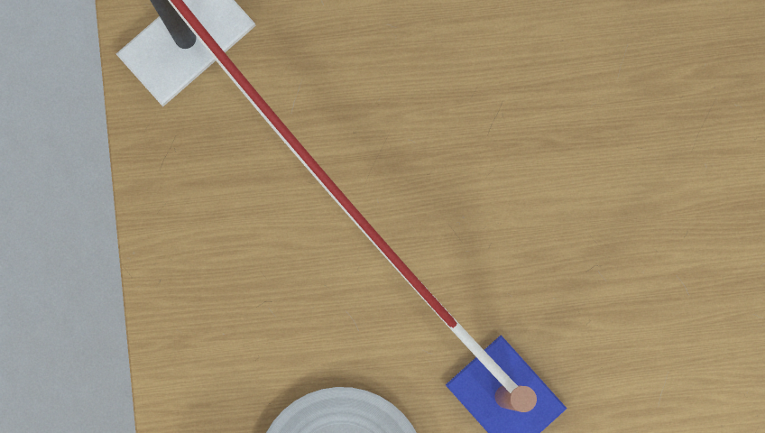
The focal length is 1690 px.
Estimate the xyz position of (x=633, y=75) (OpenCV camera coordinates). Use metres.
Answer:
(0.252, -0.141, 1.695)

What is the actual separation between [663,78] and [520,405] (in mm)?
417

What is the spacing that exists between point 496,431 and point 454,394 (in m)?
0.054

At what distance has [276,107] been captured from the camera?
169.0 centimetres

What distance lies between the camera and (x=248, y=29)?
1.685 meters

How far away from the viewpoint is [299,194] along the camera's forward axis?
168.2 cm

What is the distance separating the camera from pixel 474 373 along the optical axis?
5.417ft

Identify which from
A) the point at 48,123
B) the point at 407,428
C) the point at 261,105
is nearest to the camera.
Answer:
the point at 261,105

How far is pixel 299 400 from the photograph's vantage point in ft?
5.394

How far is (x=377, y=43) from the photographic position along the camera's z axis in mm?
1697

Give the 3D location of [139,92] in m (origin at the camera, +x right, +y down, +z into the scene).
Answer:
(-0.243, -0.124, 1.691)

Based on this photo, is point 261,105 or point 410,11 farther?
point 410,11

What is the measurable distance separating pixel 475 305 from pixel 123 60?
1.396 feet

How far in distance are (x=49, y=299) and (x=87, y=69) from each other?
1.182 ft

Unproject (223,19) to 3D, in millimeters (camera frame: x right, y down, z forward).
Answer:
(-158, -196, 1684)

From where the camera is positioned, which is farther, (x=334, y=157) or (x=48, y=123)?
(x=48, y=123)

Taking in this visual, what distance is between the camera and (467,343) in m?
1.494

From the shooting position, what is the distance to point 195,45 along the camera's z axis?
1681 millimetres

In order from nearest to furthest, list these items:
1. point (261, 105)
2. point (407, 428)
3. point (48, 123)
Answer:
point (261, 105) < point (407, 428) < point (48, 123)

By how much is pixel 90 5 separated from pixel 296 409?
1183 millimetres

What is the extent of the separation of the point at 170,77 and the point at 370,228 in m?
0.306

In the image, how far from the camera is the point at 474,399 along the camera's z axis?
64.91 inches
